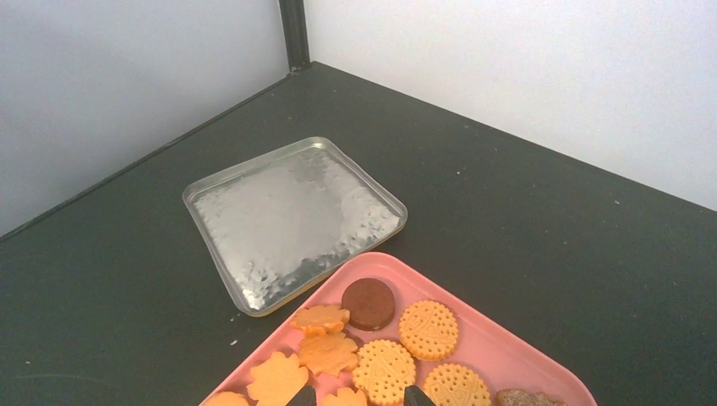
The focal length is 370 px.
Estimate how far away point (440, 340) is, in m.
0.28
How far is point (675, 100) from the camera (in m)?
0.37
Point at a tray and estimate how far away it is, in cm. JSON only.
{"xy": [511, 365], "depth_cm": 27.6}
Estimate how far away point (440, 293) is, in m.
0.31
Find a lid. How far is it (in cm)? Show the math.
Position in the image: (292, 211)
Endpoints: (213, 259), (359, 167)
Apparent span = √((359 - 213)² + (259 - 167)²) = 173 px
Actual span ≈ 18.6 cm
Distance = focal length × actual span / apparent span = 370 × 18.6 / 173 = 39.8 cm
